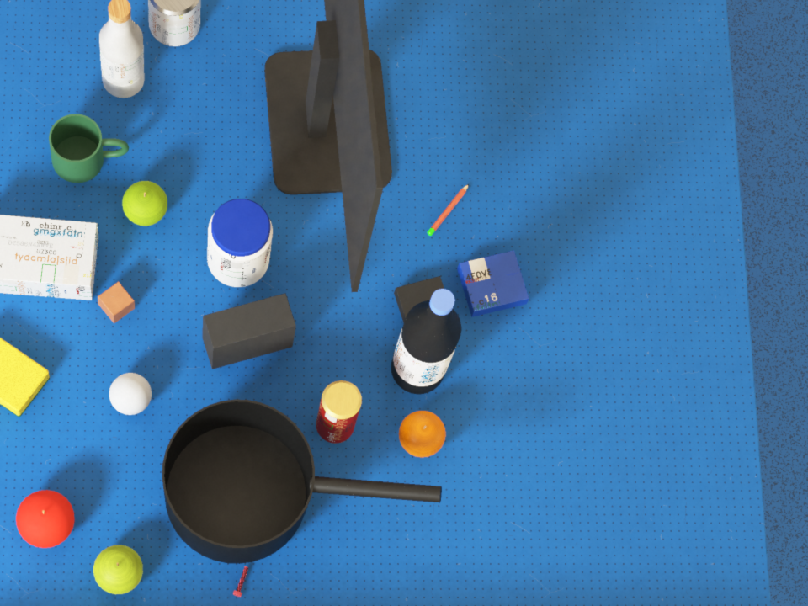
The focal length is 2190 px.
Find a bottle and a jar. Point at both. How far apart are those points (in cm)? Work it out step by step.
Bottle: pixel (427, 343), depth ≈ 285.0 cm
Jar: pixel (239, 242), depth ≈ 294.1 cm
Difference across the image ≈ 28.5 cm
Depth difference = 294.1 - 285.0 = 9.1 cm
Total distance = √(difference across the image² + depth difference²) = √(28.5² + 9.1²) = 29.9 cm
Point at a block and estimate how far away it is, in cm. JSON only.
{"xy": [116, 302], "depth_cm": 300.2}
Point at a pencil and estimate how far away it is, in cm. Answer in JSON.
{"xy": [447, 210], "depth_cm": 312.4}
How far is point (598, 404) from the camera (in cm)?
306.3
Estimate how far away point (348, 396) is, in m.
2.891
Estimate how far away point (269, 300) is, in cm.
295.9
